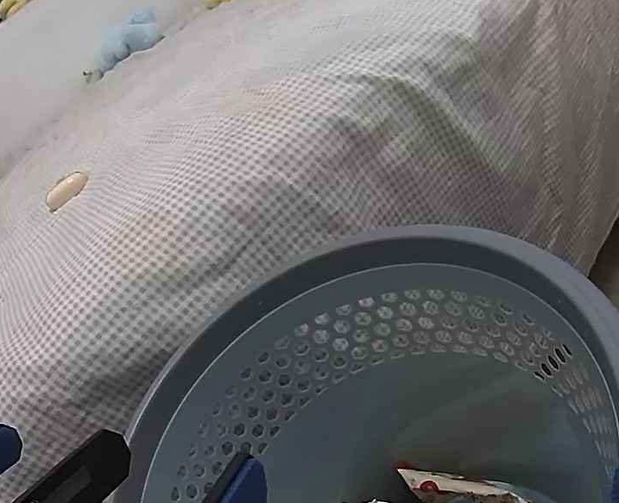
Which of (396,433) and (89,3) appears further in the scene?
(89,3)

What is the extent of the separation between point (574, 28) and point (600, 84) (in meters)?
0.086

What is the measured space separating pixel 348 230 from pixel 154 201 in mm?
141

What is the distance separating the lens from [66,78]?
5.052 ft

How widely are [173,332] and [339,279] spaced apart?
11.1 cm

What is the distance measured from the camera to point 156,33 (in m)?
1.506

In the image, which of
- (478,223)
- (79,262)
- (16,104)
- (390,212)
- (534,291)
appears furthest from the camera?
(16,104)

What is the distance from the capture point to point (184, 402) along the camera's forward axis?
0.970 ft

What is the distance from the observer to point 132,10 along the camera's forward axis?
1.606m

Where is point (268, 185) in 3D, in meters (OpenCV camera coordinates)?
(-0.028, -0.044, 0.358)

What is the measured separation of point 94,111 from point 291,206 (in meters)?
0.741

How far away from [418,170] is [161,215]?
0.203m

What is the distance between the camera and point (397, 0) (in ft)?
1.592

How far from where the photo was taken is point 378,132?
15.63 inches

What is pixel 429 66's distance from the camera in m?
0.410

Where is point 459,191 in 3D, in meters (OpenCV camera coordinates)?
(0.129, -0.054, 0.450)

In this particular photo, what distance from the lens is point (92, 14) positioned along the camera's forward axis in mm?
1547

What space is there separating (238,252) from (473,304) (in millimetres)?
158

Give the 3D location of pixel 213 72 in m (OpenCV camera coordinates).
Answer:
(-0.121, -0.213, 0.603)

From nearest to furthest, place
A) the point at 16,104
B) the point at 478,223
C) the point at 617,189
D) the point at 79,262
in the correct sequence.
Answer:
1. the point at 79,262
2. the point at 478,223
3. the point at 617,189
4. the point at 16,104

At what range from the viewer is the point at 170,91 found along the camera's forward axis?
2.128 feet

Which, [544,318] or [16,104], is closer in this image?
[544,318]

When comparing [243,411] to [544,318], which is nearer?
[544,318]
